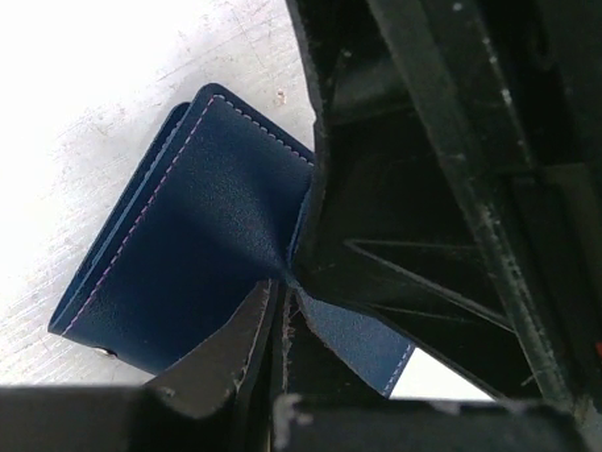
Input: Is distance camera to the point at (82,117) smaller than 300mm? Write 1 for yes and 0 for no.
Output: 1
Input: Is distance camera to the point at (104,327) smaller than 200mm? Write 1 for yes and 0 for no.
Output: 1
Input: Is distance camera to the point at (37,340) smaller than 200mm? Write 1 for yes and 0 for no.
Output: 1
Input: Is distance camera to the point at (202,129) smaller than 340mm? Write 1 for yes and 0 for no.
Output: 1
Input: Is distance camera to the point at (381,423) smaller than 10mm? Write 1 for yes and 0 for no.
Output: 0
Input: Is distance camera to the point at (374,140) smaller than 100mm? Write 1 for yes and 0 for no.
Output: 1
Input: How far would I have to move to get from the point at (82,117) to the point at (374,140) in a straight line? (Unit: mm)
Output: The distance is about 88mm.
